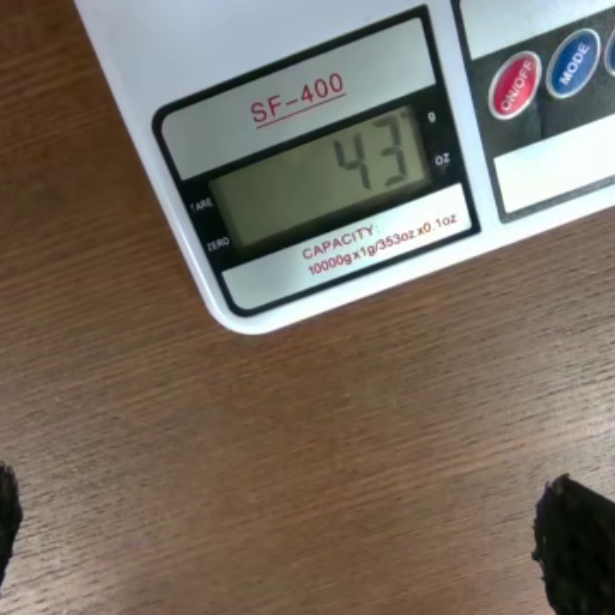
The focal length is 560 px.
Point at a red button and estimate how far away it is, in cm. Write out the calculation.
Pixel: (516, 79)
Edge pixels: (495, 75), (535, 95)
Size in the image = √((535 − 495)² + (95 − 75)²) = 45 px
True size ≈ 1.1 cm
Depth = focal length × true size / size in the image = 560 × 1.1 / 45 = 13.7 cm
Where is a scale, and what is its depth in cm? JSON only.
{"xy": [376, 135], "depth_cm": 13.5}
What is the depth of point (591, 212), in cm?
14.6
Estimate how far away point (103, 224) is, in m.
0.158
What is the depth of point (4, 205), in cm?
15.6
